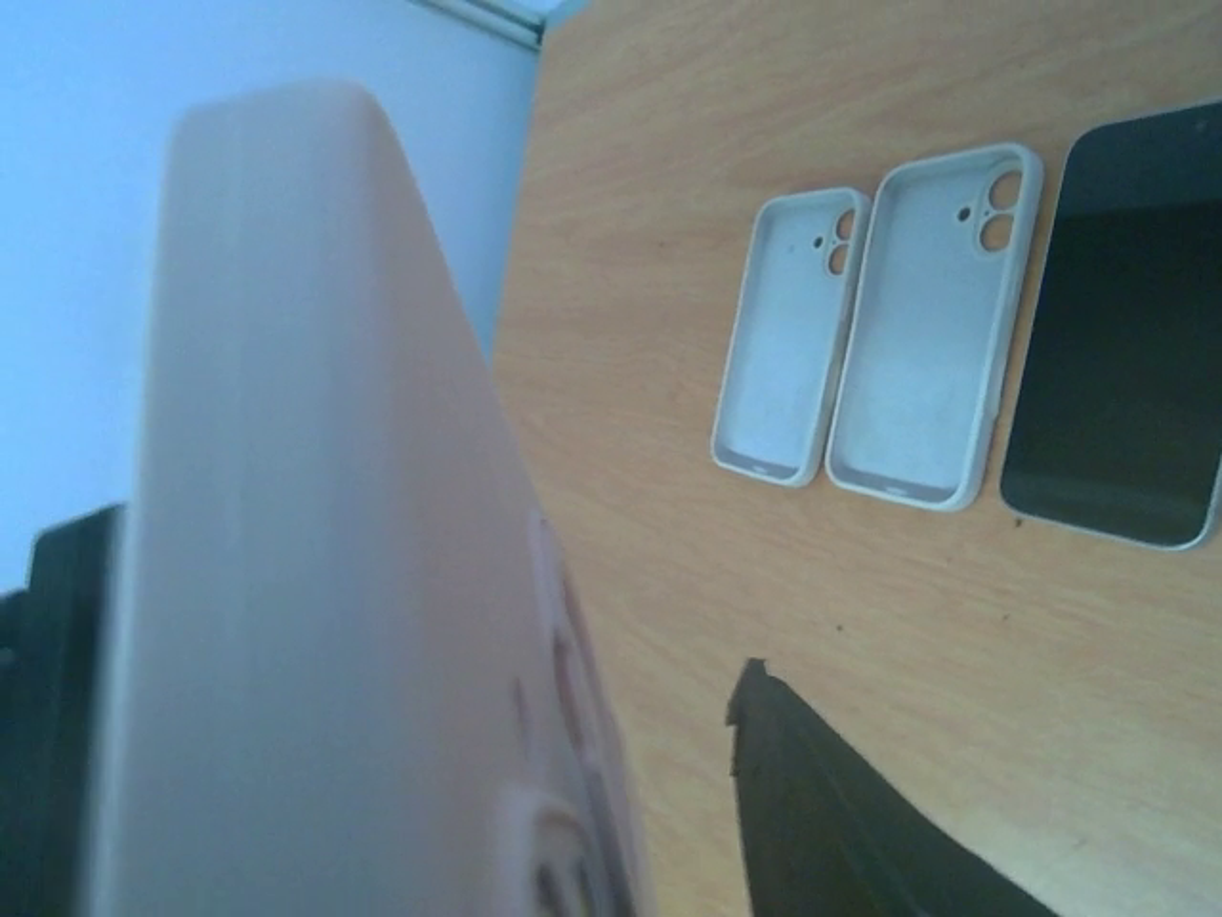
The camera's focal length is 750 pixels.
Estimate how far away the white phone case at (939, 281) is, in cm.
31.9
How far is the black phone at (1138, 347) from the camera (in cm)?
25.0
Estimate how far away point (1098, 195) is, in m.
0.269
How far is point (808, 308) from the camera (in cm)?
39.0
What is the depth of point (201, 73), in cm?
64.3
